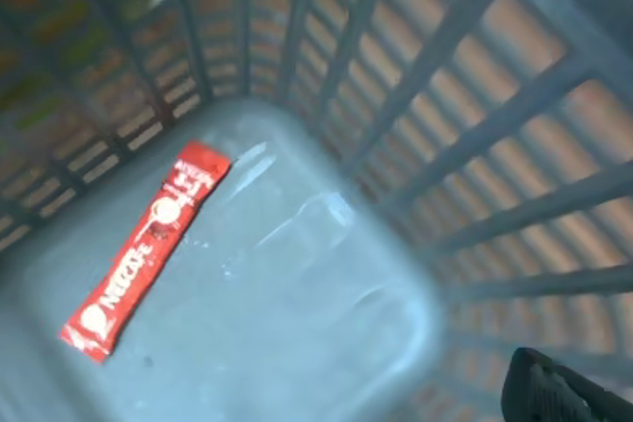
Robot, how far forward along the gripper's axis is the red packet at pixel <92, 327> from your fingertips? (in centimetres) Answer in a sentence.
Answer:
In the pointing direction, the distance still to close between the jaws and the red packet at pixel <92, 327> is 19.7 cm.
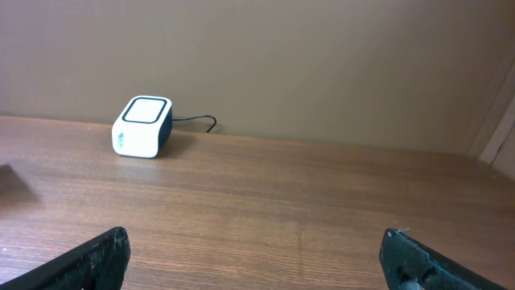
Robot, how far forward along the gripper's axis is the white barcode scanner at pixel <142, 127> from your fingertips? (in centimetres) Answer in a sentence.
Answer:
In the pointing direction, the distance still to close between the jaws and the white barcode scanner at pixel <142, 127> is 38.2 cm.
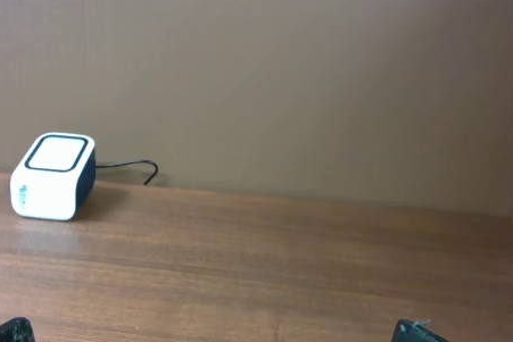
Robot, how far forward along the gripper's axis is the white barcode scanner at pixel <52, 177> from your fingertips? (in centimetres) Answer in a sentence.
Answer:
In the pointing direction, the distance still to close between the jaws and the white barcode scanner at pixel <52, 177> is 38.2 cm.
